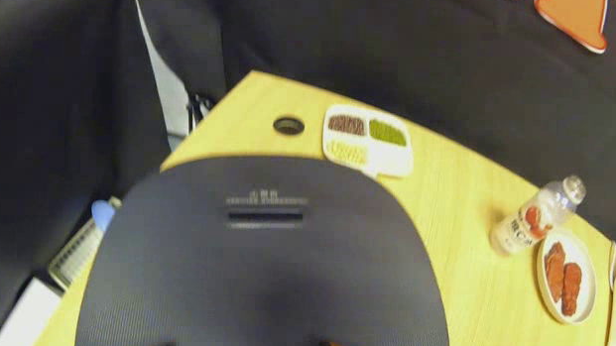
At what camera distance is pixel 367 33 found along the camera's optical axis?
21.66 inches

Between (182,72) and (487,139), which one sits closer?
(487,139)

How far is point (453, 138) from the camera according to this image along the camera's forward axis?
640 millimetres

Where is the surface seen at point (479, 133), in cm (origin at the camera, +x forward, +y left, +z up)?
(59.4, -36.2, 10.8)

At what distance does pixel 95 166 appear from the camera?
2.746ft

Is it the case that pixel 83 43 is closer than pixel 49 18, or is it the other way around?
pixel 49 18

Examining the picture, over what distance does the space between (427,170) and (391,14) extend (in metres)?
0.321

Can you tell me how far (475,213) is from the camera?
497mm

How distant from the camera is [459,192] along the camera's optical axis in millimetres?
521

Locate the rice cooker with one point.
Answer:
[259,302]

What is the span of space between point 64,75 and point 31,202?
1.254 feet

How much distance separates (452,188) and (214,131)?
17.15 inches

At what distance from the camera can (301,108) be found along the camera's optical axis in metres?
0.623

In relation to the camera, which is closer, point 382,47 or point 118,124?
point 382,47

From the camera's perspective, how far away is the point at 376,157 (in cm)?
52.4

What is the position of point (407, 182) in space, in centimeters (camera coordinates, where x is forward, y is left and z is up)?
(51.3, -16.6, -1.3)

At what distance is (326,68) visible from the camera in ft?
2.175

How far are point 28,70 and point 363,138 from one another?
676 mm
